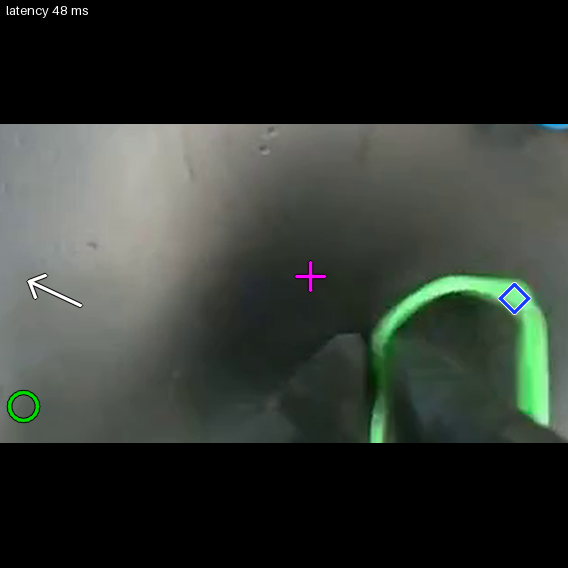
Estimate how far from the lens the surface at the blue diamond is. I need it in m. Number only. 0.108
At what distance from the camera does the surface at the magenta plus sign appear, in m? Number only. 0.106
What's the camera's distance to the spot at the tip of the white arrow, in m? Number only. 0.104
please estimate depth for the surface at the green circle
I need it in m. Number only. 0.108
